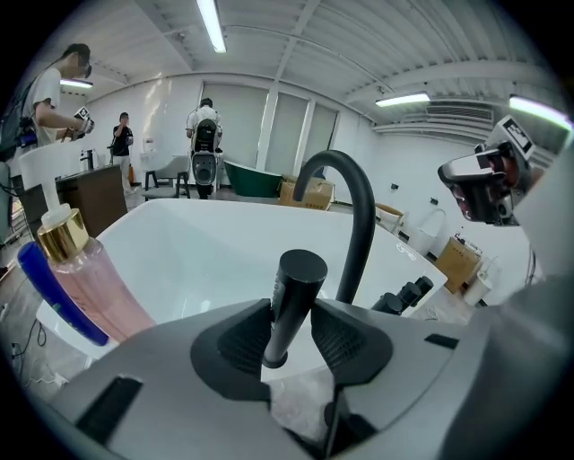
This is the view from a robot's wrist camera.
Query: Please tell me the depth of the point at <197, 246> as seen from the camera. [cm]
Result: Estimated at 64.4 cm.
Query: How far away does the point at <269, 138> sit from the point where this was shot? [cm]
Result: 290.0 cm.
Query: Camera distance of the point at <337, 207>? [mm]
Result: The depth is 3784 mm.
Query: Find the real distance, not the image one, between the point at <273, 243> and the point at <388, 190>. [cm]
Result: Approximately 396.4 cm.
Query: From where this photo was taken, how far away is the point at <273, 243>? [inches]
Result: 28.7 in or so.
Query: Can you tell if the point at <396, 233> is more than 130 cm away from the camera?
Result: Yes
